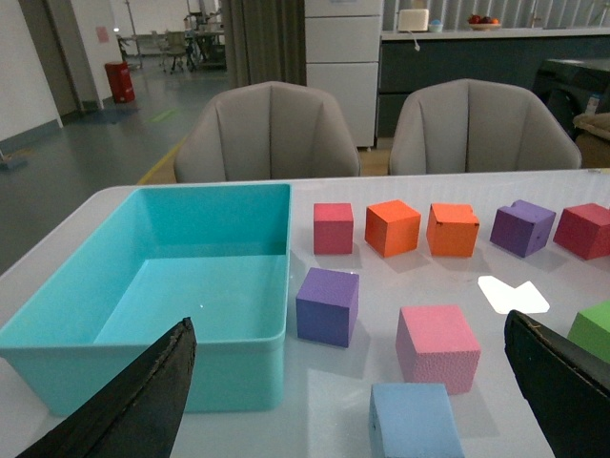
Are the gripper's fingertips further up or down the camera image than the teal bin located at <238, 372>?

up

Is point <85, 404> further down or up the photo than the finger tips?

down

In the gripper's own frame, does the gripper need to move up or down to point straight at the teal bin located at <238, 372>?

down

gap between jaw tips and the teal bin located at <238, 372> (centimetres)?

24.5

